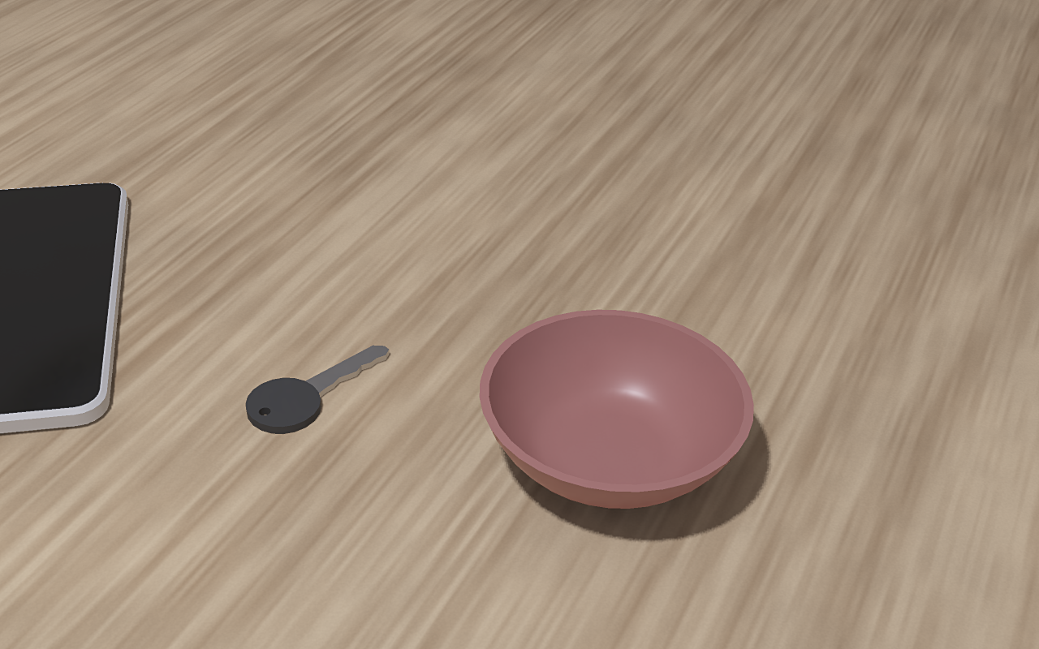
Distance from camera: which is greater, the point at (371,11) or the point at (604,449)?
The point at (371,11).
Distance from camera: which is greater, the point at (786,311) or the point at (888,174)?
The point at (888,174).
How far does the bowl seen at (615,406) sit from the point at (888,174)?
That's roughly 0.214 meters.
